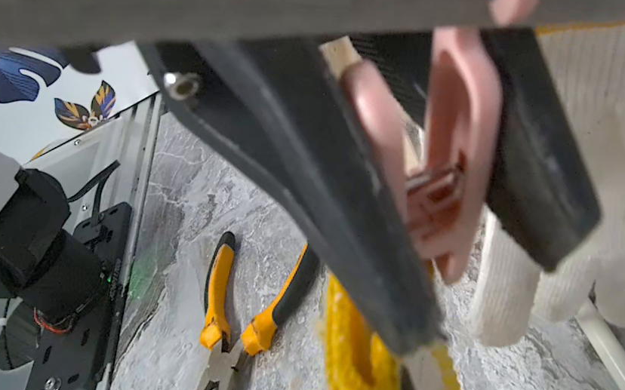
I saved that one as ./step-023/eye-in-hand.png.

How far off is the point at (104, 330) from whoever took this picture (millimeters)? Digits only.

523

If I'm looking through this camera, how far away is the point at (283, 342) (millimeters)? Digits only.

425

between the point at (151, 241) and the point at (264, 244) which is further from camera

point at (151, 241)

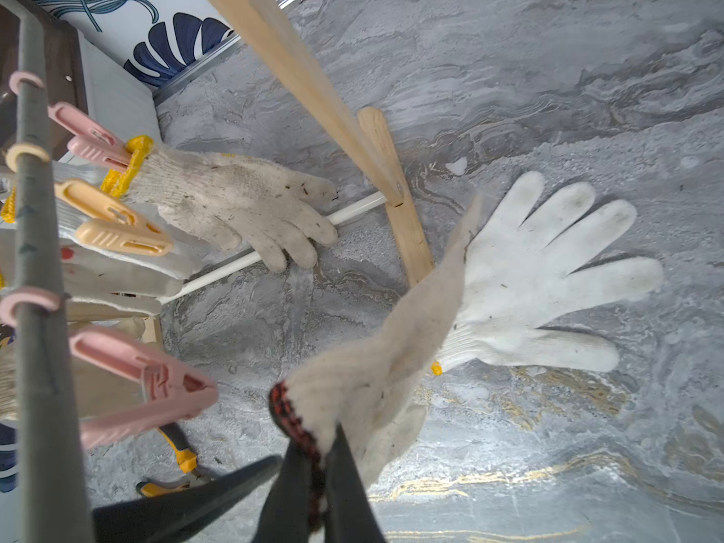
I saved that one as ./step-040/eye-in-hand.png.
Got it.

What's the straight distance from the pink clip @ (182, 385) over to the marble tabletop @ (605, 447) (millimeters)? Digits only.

348

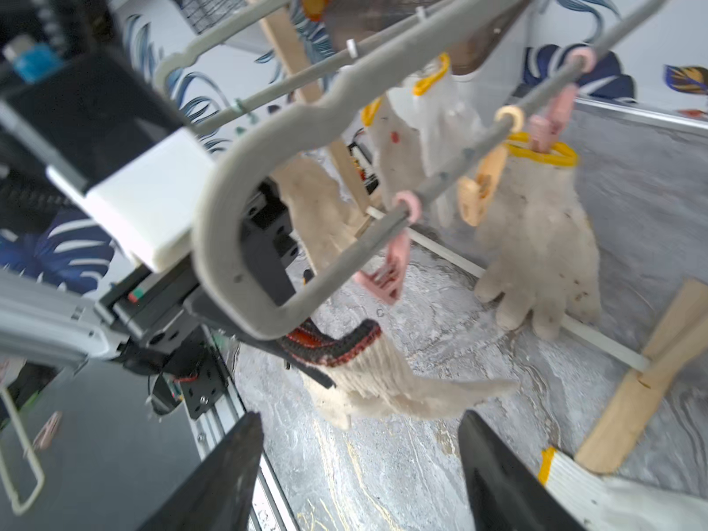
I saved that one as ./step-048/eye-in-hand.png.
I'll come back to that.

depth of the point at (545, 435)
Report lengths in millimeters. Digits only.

318

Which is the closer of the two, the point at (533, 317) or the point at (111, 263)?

point at (533, 317)

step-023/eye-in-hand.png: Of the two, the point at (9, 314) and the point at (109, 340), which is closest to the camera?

point at (109, 340)

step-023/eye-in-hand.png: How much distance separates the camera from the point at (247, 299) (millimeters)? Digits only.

468

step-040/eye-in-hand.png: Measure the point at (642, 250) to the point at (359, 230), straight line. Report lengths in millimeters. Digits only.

260

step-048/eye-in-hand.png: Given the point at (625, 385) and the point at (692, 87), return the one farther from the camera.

point at (692, 87)

